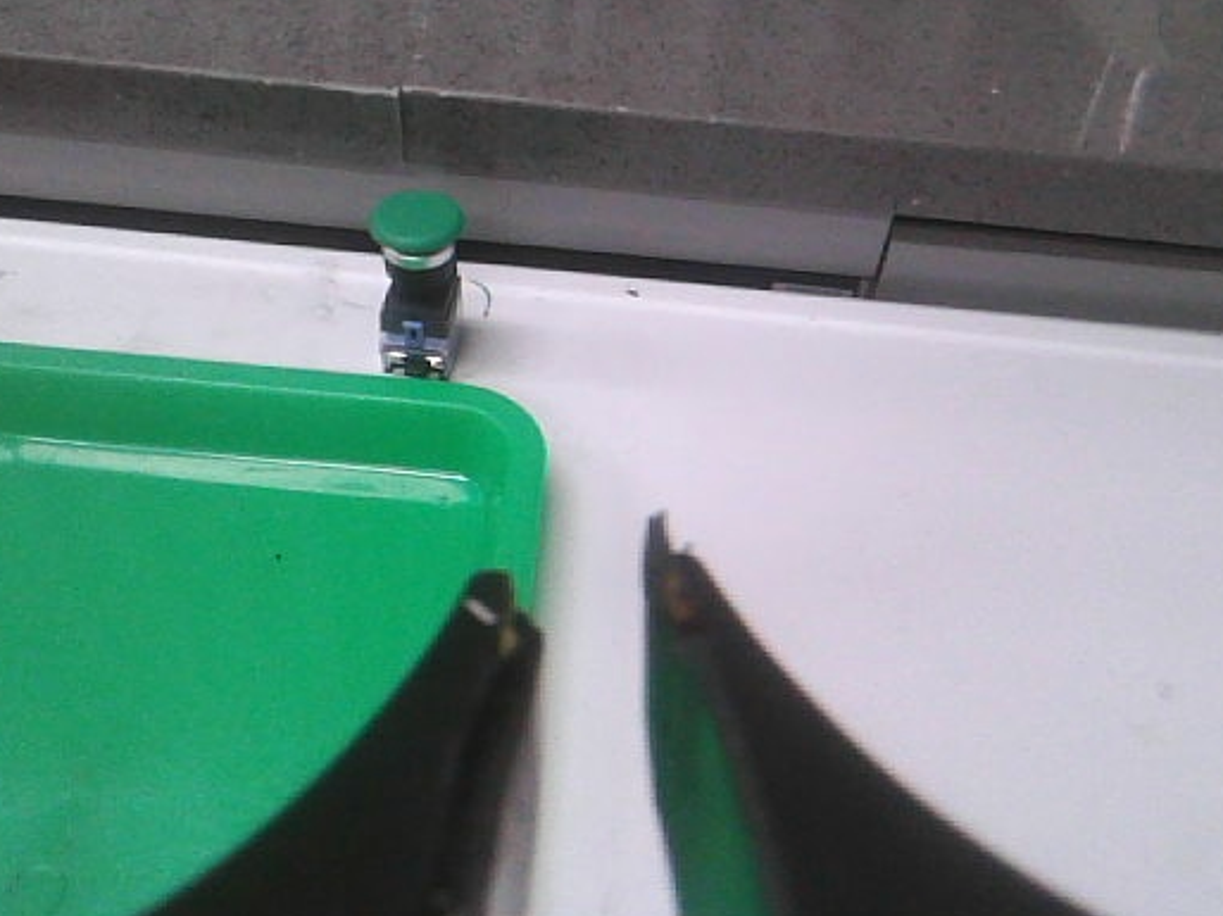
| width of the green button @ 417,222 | 0.038 m |
